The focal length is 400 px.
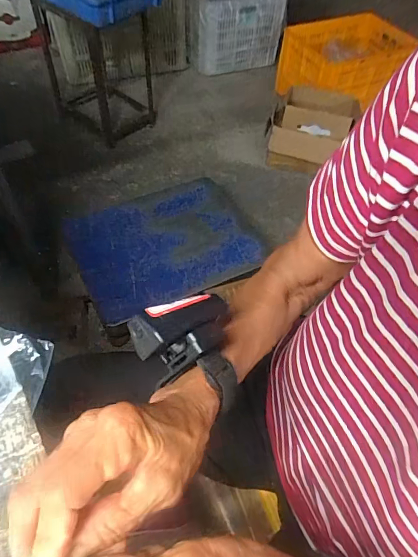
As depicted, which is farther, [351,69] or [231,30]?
[231,30]

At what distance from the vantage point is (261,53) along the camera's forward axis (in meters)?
1.94

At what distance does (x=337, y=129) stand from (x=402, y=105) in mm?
1328

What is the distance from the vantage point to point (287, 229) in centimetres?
142.6

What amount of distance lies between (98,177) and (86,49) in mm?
822

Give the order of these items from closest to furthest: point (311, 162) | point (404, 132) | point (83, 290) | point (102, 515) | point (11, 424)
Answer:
point (102, 515) < point (404, 132) < point (11, 424) < point (83, 290) < point (311, 162)

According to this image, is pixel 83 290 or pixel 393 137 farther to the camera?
pixel 83 290

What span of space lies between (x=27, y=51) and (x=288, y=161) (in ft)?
4.86

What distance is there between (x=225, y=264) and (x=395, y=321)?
881 millimetres

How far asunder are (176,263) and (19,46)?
165.9 cm

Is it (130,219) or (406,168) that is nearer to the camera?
(406,168)

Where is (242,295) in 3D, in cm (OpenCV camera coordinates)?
(3.1, 1.6, 36.3)

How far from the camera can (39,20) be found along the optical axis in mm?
1939

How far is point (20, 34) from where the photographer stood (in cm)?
198.9

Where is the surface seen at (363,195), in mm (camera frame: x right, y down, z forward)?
(108, -58, 279)

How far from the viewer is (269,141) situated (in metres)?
1.45

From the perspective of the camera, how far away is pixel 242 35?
1837 millimetres

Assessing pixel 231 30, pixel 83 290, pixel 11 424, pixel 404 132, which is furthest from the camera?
pixel 231 30

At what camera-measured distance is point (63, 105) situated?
172.7 centimetres

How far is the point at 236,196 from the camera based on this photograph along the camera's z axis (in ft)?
4.74

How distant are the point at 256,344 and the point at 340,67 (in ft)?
5.18

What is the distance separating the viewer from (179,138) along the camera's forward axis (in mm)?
1683

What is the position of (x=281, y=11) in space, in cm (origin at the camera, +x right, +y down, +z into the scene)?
(32.5, -119.4, 182.3)
